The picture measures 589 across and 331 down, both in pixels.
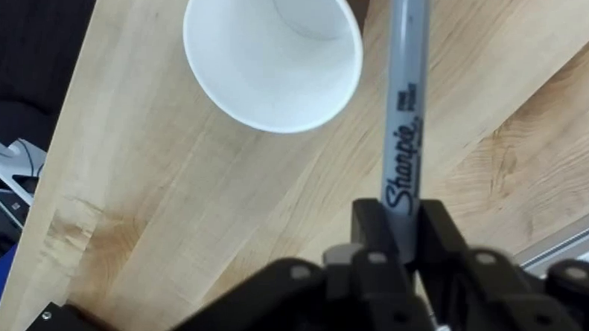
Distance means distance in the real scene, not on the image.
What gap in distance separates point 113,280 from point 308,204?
0.27 meters

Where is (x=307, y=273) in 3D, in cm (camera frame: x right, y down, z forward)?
(0.3, 2.4, 11.9)

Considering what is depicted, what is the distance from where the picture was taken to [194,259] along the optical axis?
53.3 cm

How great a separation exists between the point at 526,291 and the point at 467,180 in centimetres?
29.4

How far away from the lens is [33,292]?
65.3cm

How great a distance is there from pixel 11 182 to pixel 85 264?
3.565ft

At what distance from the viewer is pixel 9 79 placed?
176.7 centimetres

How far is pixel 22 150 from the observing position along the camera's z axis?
1.60 meters

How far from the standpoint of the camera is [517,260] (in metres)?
0.41

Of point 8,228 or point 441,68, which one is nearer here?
point 441,68

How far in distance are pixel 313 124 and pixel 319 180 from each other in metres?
0.16

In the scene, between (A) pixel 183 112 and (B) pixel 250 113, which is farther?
(A) pixel 183 112

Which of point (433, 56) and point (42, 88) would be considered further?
point (42, 88)

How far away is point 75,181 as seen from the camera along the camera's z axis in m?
0.52

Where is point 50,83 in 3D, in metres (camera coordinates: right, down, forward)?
(-0.761, -0.255, 1.723)

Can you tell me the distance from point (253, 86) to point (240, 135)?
0.14 meters

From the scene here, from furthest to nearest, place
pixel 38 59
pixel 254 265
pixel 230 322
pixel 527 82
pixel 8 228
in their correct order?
pixel 38 59 > pixel 8 228 > pixel 254 265 > pixel 527 82 > pixel 230 322

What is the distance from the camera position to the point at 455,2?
1.085ft

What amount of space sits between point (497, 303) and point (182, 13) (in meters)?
0.34

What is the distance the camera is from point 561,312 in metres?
0.10

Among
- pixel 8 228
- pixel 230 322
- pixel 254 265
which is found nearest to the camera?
pixel 230 322

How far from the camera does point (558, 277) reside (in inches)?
4.67

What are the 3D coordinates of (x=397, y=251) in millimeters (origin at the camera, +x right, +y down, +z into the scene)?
(25, 21, 134)
